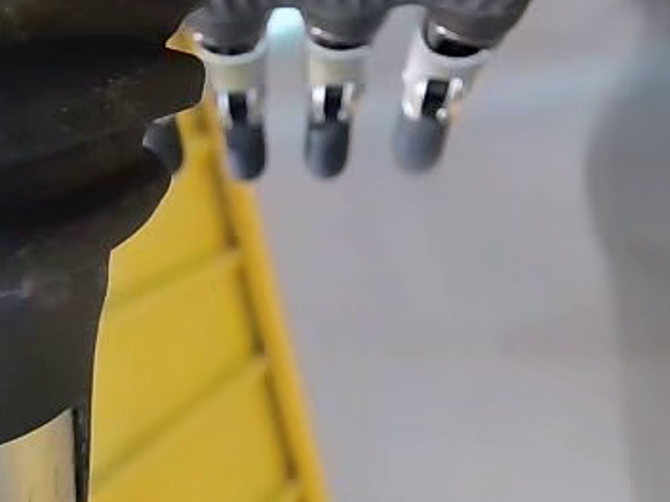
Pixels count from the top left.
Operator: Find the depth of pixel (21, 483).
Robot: In camera coordinates, pixel (21, 483) has a depth of 76 mm.
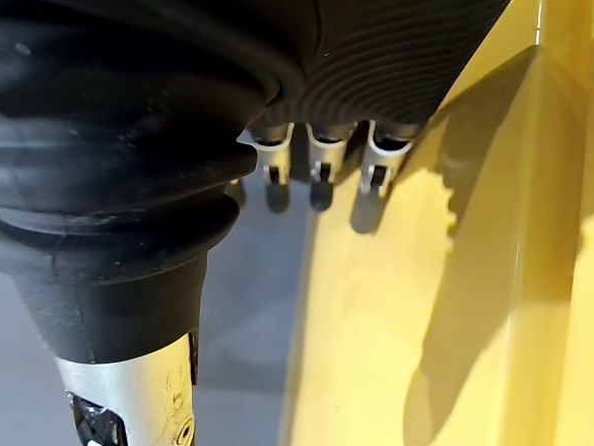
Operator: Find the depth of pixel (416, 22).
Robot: In camera coordinates, pixel (416, 22) has a depth of 64 mm.
